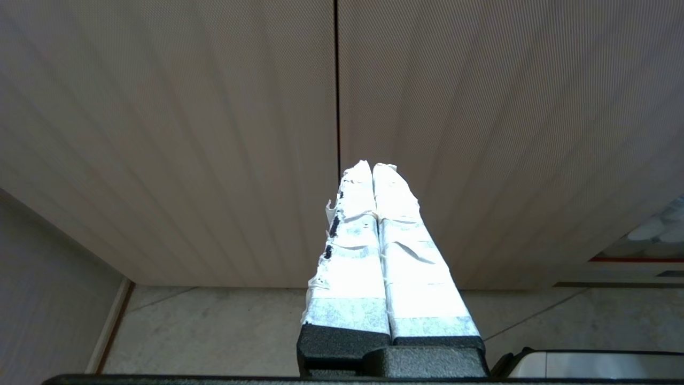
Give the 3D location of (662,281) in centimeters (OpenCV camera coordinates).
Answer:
(65.5, 17.5, 71.2)

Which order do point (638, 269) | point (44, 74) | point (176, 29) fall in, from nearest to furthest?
point (176, 29) < point (44, 74) < point (638, 269)

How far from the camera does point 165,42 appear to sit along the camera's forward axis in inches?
10.22

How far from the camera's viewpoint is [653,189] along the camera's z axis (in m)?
0.41

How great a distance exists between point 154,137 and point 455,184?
0.33 meters

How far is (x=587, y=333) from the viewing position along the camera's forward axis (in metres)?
0.71

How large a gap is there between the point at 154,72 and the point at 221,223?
0.25 meters

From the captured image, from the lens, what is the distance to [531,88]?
29.1 cm

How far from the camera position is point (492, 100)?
0.30 meters

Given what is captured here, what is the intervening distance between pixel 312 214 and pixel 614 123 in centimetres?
34.0

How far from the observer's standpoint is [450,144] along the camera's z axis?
13.71 inches

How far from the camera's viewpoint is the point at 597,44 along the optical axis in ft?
0.85

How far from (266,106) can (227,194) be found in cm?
16.0

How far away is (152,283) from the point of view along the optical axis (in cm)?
70.7

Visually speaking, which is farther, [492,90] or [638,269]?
[638,269]

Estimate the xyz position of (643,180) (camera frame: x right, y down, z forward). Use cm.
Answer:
(34.6, -1.8, 40.0)

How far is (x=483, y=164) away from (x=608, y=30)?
157 mm

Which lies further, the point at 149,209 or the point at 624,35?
the point at 149,209

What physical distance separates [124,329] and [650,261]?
1.06 meters

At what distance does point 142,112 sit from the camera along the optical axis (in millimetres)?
318

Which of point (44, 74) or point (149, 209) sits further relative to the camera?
point (149, 209)

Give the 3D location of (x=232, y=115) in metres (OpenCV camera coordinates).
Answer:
(-0.102, -0.074, 0.319)

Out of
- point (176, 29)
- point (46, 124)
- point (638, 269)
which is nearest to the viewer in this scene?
point (176, 29)
